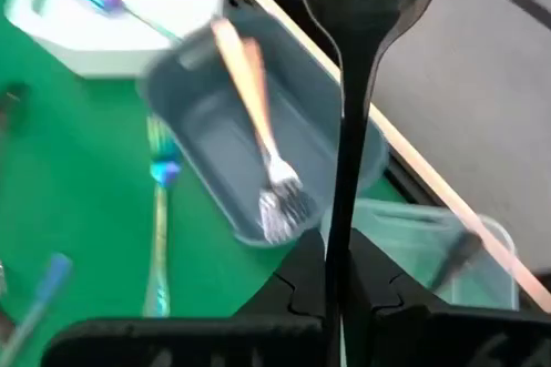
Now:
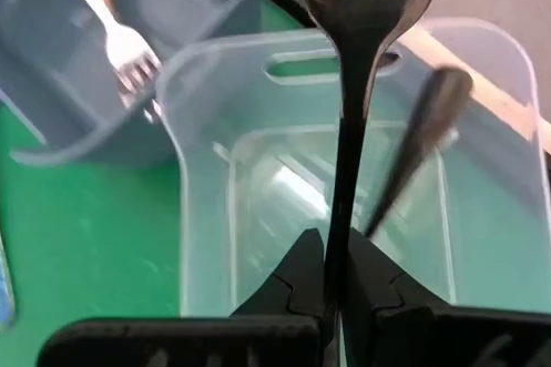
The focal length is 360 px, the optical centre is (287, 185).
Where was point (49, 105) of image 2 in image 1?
[219, 192]
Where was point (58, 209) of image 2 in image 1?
[206, 258]
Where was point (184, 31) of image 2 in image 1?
[309, 161]
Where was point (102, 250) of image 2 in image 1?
[234, 291]
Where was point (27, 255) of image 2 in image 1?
[181, 285]
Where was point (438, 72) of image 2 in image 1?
[468, 234]
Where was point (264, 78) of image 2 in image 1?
[371, 217]
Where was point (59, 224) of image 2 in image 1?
[206, 268]
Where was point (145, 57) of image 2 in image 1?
[292, 181]
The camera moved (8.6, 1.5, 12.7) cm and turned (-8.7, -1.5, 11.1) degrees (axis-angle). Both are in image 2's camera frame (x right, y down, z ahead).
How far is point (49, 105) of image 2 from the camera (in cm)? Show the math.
Same point in image 1: (219, 192)
Lens distortion: small
Corrected for the turn = (219, 192) rotated by (8.7, 1.5, -11.1) degrees = (226, 150)
Parallax in x = 226 - 49 = 177 px
Pixels from centre = 226 - 287 = -61 px
Depth = (focal length × move right - pixels from centre × move ahead) / parallax = (360 × 8.6 - (-61) × 12.7) / 177 = (3096 - (-774.7)) / 177 = 3870.7 / 177 = 21.9 cm
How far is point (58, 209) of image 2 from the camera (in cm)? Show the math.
Same point in image 1: (206, 258)
Lens distortion: small
Corrected for the turn = (206, 258) rotated by (8.7, 1.5, -11.1) degrees = (227, 215)
Parallax in x = 227 - 58 = 169 px
Pixels from centre = 227 - 287 = -60 px
Depth = (focal length × move right - pixels from centre × move ahead) / parallax = (360 × 8.6 - (-60) × 12.7) / 169 = (3096 - (-762)) / 169 = 3858 / 169 = 22.8 cm
